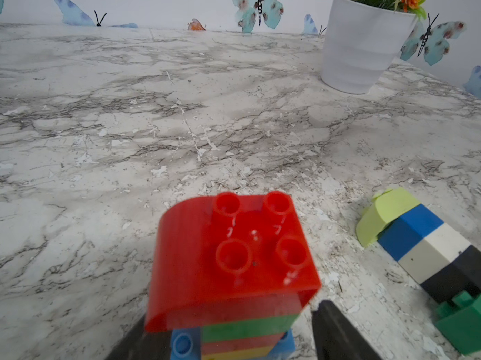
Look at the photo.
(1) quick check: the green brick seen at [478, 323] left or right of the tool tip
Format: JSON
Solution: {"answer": "right"}
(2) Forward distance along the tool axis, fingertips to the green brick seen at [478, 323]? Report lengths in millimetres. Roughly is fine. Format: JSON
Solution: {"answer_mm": 20}
